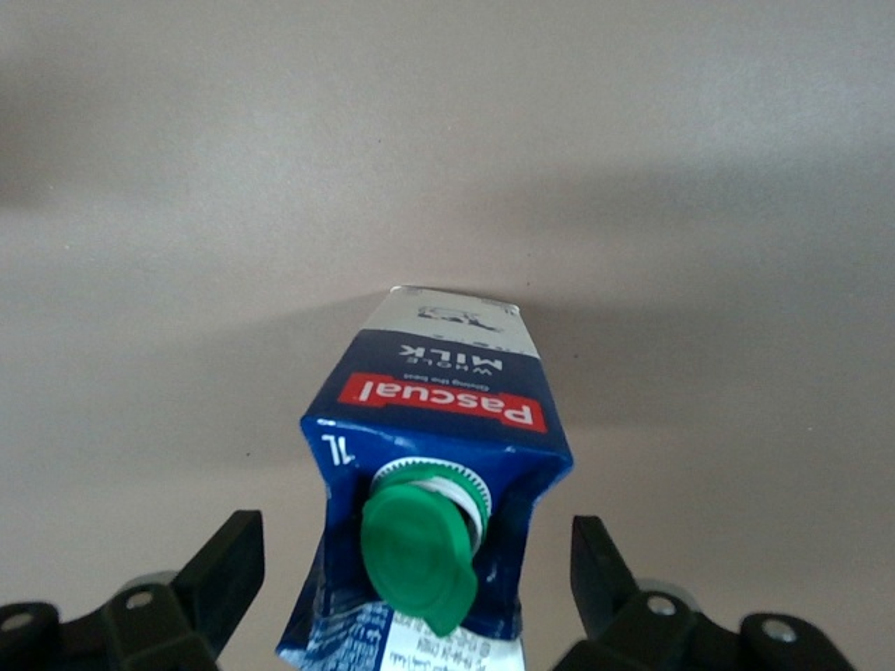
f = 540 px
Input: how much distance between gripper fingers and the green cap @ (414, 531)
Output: Looks like 5.0 cm.
